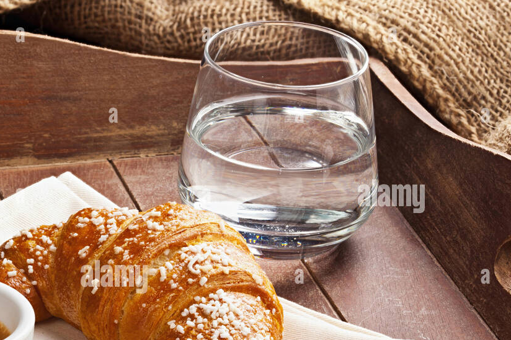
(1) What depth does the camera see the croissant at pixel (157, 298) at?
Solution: approx. 525 millimetres
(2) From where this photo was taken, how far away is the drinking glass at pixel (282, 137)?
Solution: approx. 625 millimetres
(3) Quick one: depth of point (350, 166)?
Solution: approx. 581 millimetres
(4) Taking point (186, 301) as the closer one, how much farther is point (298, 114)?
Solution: approx. 94 millimetres
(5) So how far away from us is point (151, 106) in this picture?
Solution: approx. 695 millimetres
